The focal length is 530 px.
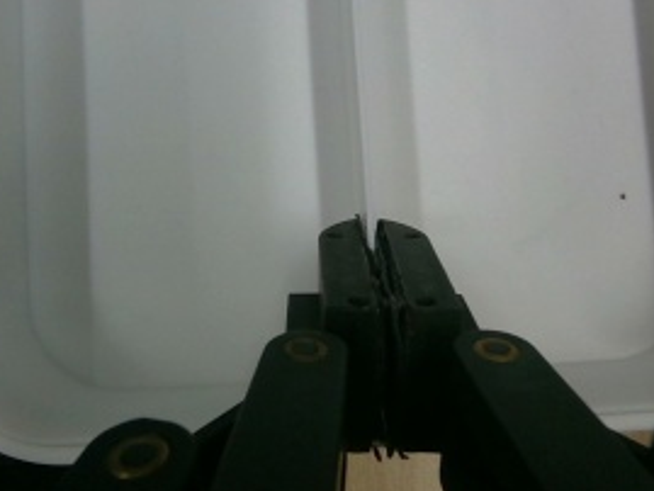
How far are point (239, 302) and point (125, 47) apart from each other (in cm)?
10.0

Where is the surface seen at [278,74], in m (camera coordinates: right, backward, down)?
(-0.017, -0.187, -0.061)

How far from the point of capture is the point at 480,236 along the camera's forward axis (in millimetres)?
187

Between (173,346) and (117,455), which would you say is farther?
(173,346)

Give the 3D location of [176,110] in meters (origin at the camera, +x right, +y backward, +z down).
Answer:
(-0.054, -0.186, -0.048)

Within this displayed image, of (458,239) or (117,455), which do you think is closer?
(117,455)

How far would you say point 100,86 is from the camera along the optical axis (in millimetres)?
186

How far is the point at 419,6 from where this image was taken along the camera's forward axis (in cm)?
19.0

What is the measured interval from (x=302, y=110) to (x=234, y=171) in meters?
0.032

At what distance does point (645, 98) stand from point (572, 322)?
85 mm

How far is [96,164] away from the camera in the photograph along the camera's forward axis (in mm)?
185

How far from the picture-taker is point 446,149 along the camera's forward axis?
7.41 inches

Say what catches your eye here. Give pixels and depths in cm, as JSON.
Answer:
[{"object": "tray", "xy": [171, 159], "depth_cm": 18.6}]

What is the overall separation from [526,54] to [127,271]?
162mm

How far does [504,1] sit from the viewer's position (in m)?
0.190

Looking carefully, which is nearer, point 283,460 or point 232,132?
point 283,460

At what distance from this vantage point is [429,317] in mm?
78

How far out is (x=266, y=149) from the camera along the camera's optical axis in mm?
186
